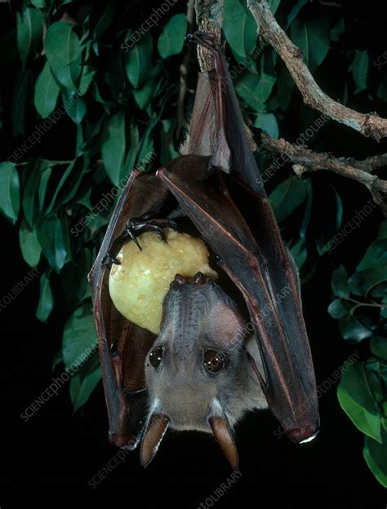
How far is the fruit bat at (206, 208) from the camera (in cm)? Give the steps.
Edge pixels: (187, 38), (242, 416)
True span ≈ 14.6 cm
Span in the image = √((242 − 187)² + (416 − 38)²) = 382 px
Focal length ≈ 1190 px
Distance = focal length × true span / span in the image = 1190 × 14.6 / 382 = 45.5 cm
